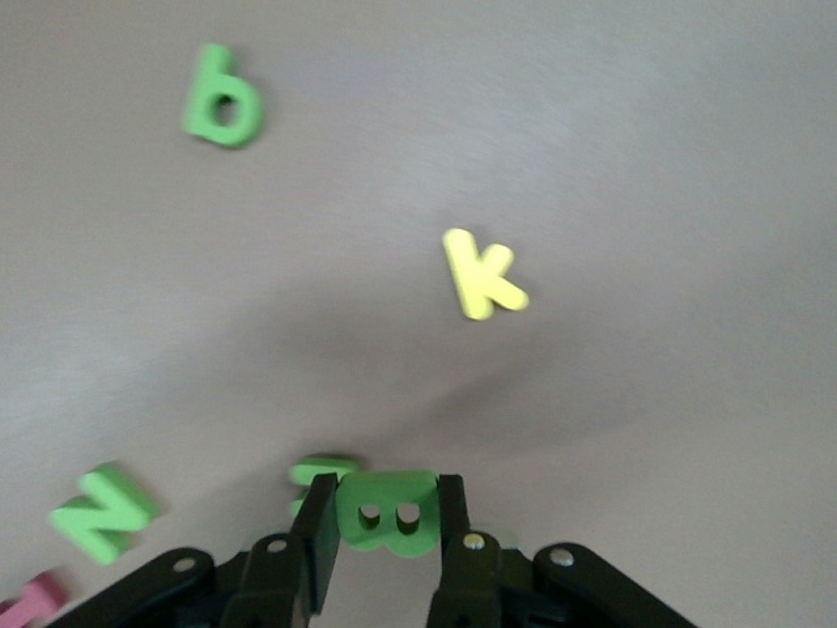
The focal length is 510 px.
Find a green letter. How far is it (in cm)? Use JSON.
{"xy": [389, 513], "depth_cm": 14.9}
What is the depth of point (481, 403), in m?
0.190
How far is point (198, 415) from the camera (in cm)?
19.6
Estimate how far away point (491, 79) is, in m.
0.175
